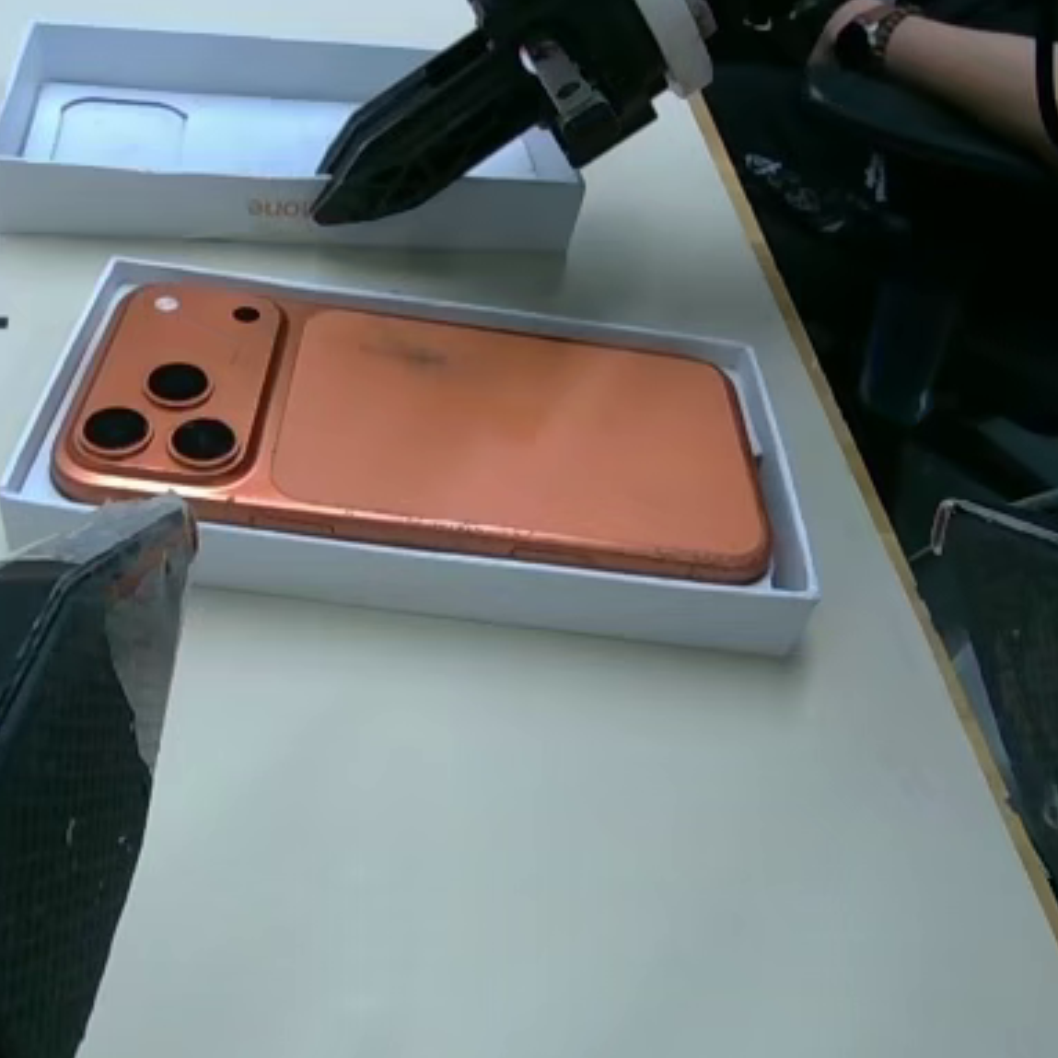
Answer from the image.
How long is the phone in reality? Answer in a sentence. I'd guess 16.4 cm.
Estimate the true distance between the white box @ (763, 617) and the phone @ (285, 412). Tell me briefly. About 11.7 cm apart.
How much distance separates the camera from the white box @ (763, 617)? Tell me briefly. 23.4 cm or so.
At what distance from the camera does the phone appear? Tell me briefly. 25.7 cm.
